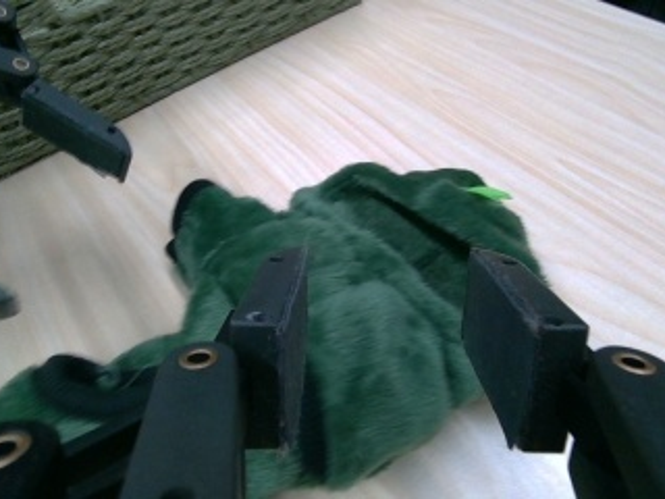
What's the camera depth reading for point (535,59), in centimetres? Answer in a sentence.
Point (535,59) appears at a camera distance of 32.2 cm.
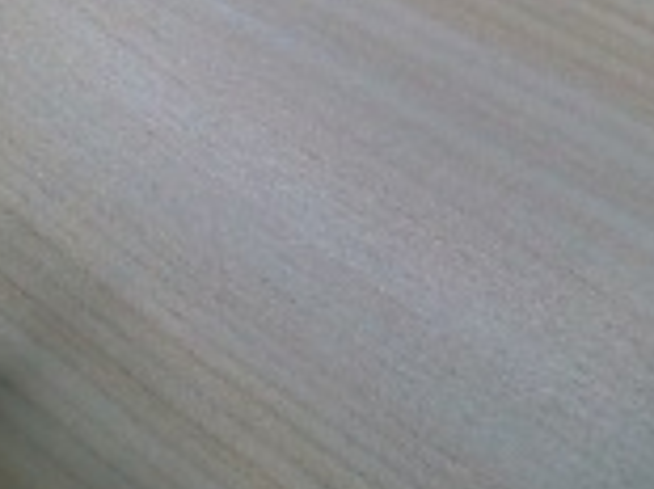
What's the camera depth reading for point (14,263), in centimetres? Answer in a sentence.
Point (14,263) appears at a camera distance of 10.5 cm.
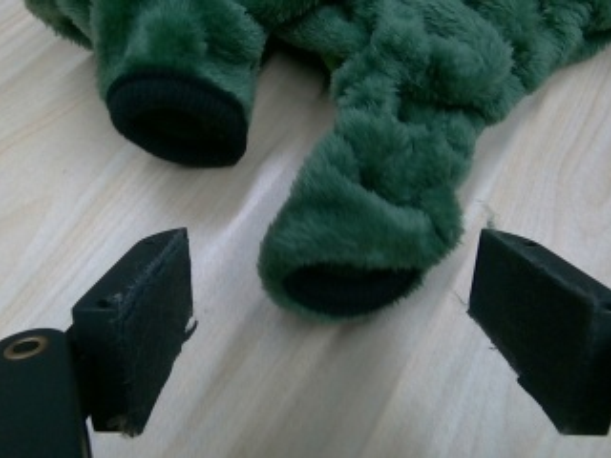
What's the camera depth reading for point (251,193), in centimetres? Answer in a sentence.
Point (251,193) appears at a camera distance of 14.8 cm.
